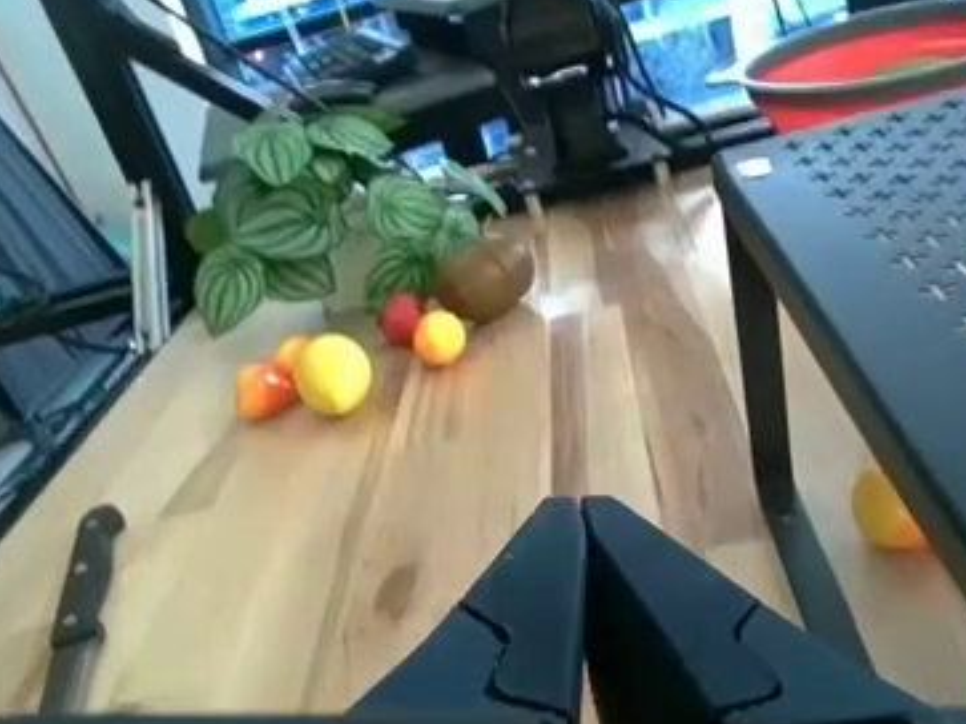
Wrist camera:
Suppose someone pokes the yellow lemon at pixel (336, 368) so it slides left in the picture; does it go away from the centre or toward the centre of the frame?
Away from the centre.

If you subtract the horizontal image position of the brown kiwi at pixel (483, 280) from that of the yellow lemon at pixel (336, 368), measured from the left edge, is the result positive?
No.

